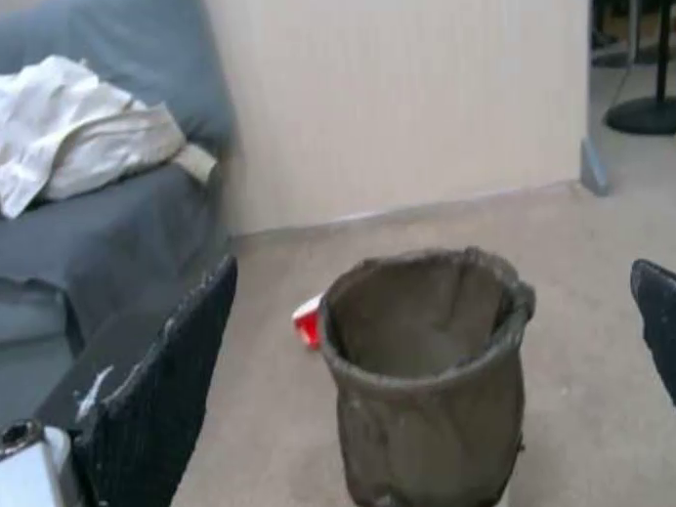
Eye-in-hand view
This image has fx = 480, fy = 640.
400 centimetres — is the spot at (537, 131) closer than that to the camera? Yes.
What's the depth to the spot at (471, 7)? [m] 1.401 metres.
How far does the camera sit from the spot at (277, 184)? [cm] 160.4 centimetres.
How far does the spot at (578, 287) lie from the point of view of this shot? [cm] 103.5 centimetres.
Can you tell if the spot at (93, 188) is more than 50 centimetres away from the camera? Yes.
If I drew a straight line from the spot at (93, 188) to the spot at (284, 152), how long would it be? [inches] 23.0 inches.
